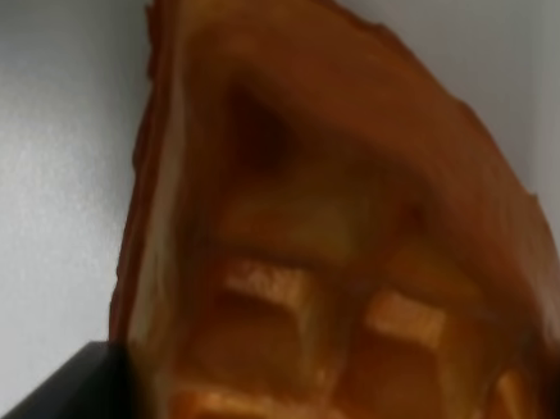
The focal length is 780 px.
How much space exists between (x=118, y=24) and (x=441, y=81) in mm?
48

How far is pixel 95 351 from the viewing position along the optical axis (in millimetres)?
109

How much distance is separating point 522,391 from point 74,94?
0.08 metres

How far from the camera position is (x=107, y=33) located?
0.373ft

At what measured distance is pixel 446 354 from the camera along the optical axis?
0.315 ft

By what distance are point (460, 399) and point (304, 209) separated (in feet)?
0.10

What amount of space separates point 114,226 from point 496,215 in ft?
0.20

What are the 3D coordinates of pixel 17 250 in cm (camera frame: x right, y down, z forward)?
(-4.2, 0.7, 12.9)

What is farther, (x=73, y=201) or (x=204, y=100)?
(x=73, y=201)

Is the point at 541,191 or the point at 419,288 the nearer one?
the point at 419,288

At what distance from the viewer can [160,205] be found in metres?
0.10

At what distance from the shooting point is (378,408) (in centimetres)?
9.7

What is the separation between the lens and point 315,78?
94mm

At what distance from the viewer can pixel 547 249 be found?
12.6 centimetres

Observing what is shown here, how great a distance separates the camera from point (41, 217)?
127 mm

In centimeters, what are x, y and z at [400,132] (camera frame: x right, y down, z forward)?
(1.5, -1.0, 9.6)

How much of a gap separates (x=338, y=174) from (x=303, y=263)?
0.037 feet

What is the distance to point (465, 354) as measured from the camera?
0.10 metres

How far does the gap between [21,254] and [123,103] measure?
31 millimetres

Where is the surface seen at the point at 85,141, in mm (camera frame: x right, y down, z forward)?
(-29, -10, 121)
